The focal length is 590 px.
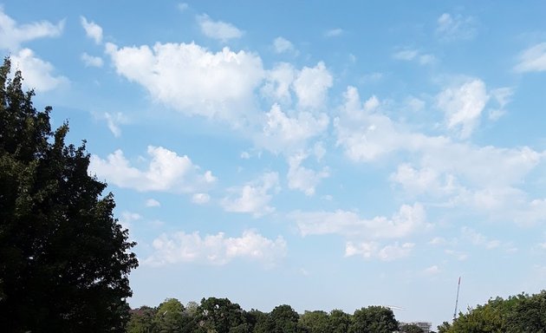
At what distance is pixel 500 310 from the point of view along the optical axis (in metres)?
79.2

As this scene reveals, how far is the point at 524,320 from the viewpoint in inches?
2479

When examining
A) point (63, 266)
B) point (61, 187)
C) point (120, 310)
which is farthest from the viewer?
point (120, 310)

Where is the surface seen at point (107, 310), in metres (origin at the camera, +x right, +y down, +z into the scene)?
(-7.82, 6.84, 27.89)

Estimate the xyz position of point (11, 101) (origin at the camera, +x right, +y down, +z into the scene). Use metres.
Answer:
(-11.33, -2.84, 25.52)

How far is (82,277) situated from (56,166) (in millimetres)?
5470

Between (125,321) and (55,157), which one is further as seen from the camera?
(125,321)

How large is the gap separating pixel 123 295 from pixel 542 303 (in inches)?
1985

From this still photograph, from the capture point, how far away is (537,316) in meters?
62.6

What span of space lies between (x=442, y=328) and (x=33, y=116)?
220ft

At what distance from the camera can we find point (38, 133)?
26.4 m

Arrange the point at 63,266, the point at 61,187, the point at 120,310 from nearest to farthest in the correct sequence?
the point at 63,266
the point at 61,187
the point at 120,310

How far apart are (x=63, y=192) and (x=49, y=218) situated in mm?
4132

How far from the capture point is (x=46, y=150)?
26.2m

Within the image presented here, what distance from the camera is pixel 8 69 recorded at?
26.0m

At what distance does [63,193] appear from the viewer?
2695 cm

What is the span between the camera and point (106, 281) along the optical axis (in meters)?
29.0

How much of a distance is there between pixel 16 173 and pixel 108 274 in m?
8.99

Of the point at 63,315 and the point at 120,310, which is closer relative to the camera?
the point at 63,315

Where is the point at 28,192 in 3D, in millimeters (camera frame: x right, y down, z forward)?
(-9262, 1000, 22266)

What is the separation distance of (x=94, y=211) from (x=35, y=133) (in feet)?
14.2

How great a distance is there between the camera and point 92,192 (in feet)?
94.6
